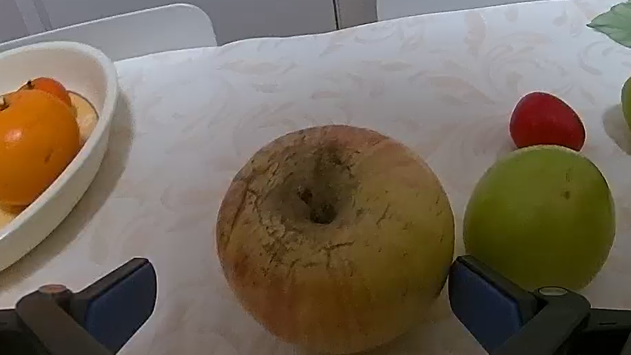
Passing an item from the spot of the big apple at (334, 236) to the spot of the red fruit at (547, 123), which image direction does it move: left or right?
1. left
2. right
2. right
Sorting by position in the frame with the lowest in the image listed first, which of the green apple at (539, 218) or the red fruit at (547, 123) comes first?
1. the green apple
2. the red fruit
1. the green apple
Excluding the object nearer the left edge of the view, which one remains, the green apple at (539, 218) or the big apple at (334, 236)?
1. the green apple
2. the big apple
1. the green apple
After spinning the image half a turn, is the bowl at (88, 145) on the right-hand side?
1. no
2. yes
2. yes
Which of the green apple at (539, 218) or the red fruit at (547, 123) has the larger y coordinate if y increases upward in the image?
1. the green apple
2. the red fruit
2. the red fruit
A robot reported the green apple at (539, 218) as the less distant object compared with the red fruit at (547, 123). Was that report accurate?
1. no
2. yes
2. yes
